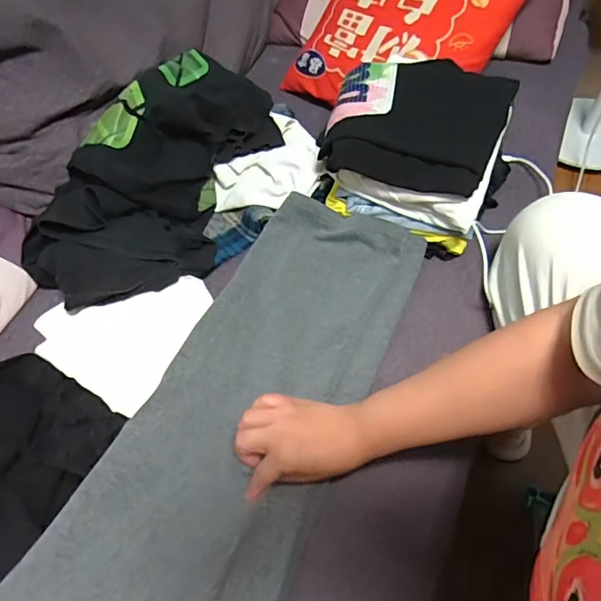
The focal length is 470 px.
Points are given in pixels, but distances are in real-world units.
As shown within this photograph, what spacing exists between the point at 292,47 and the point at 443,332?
72.7cm

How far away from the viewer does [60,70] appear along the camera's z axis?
2.323ft

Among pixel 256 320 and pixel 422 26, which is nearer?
pixel 256 320

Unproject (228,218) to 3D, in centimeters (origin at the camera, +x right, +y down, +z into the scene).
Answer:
(-11.9, -13.6, 78.6)

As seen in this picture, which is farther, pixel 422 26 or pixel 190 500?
pixel 422 26

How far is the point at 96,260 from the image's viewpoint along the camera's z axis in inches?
25.56

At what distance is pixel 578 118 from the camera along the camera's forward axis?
1.357 m

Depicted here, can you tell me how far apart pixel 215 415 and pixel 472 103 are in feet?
1.770

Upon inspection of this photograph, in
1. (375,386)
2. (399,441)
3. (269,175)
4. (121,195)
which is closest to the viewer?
(399,441)

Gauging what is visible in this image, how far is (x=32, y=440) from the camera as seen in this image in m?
0.537

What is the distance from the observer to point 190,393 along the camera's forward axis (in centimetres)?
56.7

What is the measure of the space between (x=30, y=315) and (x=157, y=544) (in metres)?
0.370

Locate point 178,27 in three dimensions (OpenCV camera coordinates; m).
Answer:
(-0.229, -0.513, 0.889)

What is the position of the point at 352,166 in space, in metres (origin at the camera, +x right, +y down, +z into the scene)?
(0.072, -0.183, 0.647)

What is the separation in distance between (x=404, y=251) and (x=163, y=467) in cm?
42.3

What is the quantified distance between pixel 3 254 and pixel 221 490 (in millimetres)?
462

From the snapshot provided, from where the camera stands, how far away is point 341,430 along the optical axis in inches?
18.63

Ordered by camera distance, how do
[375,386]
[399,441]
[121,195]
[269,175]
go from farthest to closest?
[269,175], [121,195], [375,386], [399,441]

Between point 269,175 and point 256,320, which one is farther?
point 269,175

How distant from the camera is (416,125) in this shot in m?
0.642

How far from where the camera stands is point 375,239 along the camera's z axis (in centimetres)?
69.0

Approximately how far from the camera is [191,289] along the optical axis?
0.687m

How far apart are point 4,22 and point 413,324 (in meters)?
0.685
